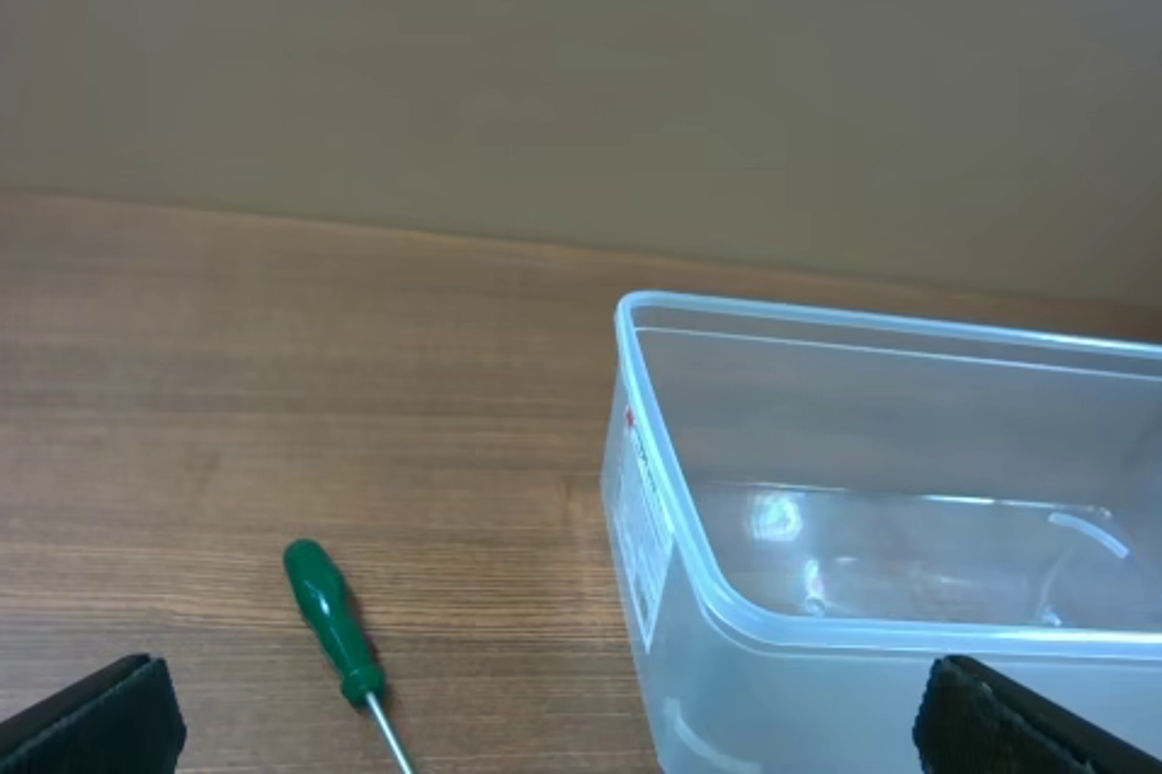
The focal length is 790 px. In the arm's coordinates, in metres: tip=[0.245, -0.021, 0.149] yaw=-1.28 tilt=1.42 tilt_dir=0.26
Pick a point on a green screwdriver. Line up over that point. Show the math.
Green screwdriver: at (323, 598)
Where the gripper would land: below the picture
Error right in the picture ≈ -0.061 m
Error up in the picture ≈ 0.137 m
Picture right, in the arm's axes = (cos(yaw), sin(yaw)) = (cos(-1.28), sin(-1.28)) = (0.287, -0.958)
Picture up, in the arm's axes = (-sin(yaw), cos(yaw)) = (0.958, 0.287)
Move = error right × picture right + error up × picture up = -0.061 × (0.287, -0.958) + 0.137 × (0.958, 0.287) = (0.114, 0.098) m
Goal = tip + move = (0.245, -0.021) + (0.114, 0.098) = (0.359, 0.077) m
Distance to move = √(0.114² + 0.098²) = 0.150 m
Already lined up (within 0.02 m)? 0.150 ≥ 0.02, so no
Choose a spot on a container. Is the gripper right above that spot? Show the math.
Container: at (906, 491)
Where the gripper would land: below the picture
Error right in the picture ≈ 0.206 m
Error up in the picture ≈ 0.250 m
Picture right, in the arm's axes = (cos(yaw), sin(yaw)) = (cos(-1.28), sin(-1.28)) = (0.287, -0.958)
Picture up, in the arm's axes = (-sin(yaw), cos(yaw)) = (0.958, 0.287)
Move = error right × picture right + error up × picture up = 0.206 × (0.287, -0.958) + 0.250 × (0.958, 0.287) = (0.299, -0.126) m
Goal = tip + move = (0.245, -0.021) + (0.299, -0.126) = (0.544, -0.147) m
Distance to move = √(0.299² + (-0.126)²) = 0.324 m
Lined up (within 0.02 m)? 0.324 ≥ 0.02, so no
